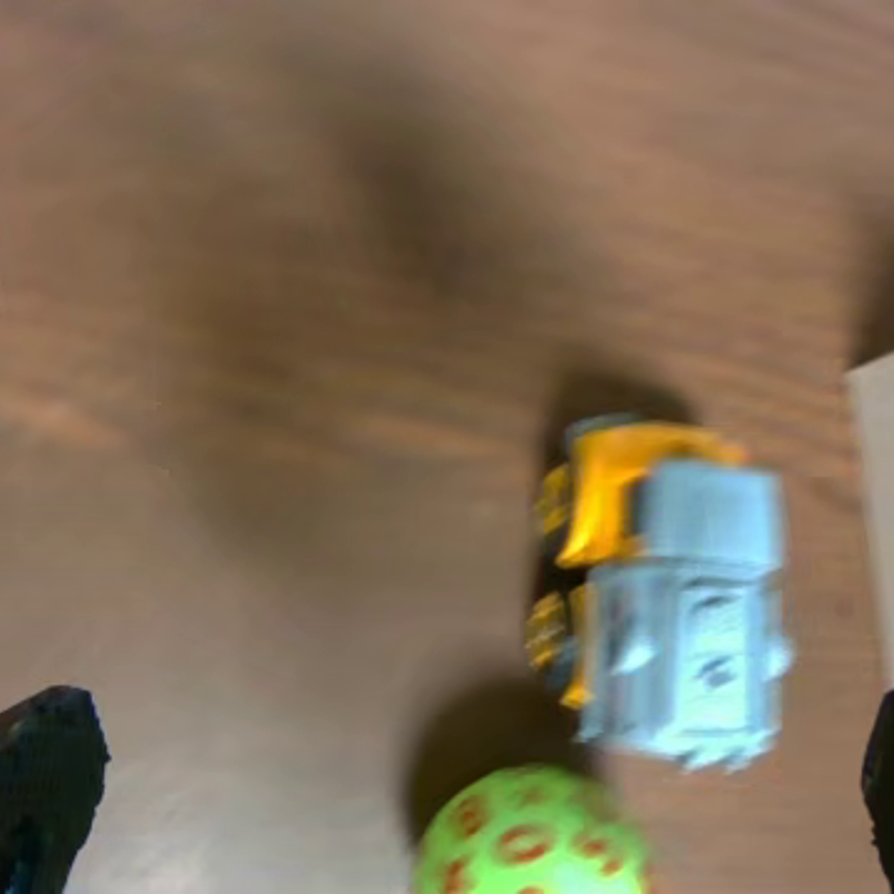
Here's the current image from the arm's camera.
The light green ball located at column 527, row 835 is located 128 mm from the end effector's fingertips.
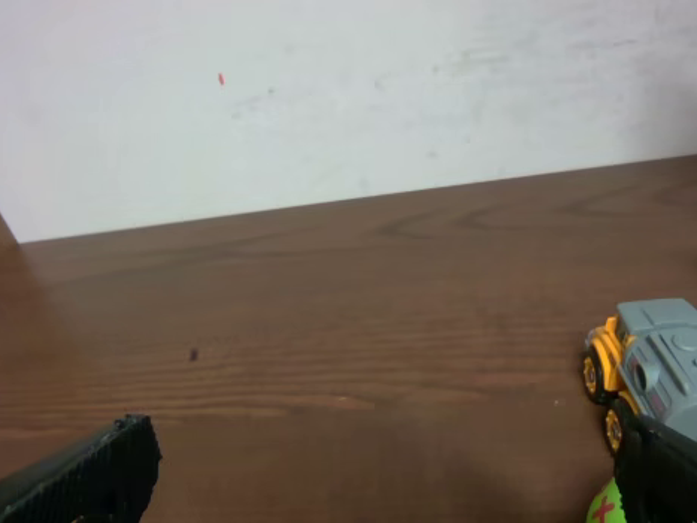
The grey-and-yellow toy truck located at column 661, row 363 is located 192 mm from the end effector's fingertips.
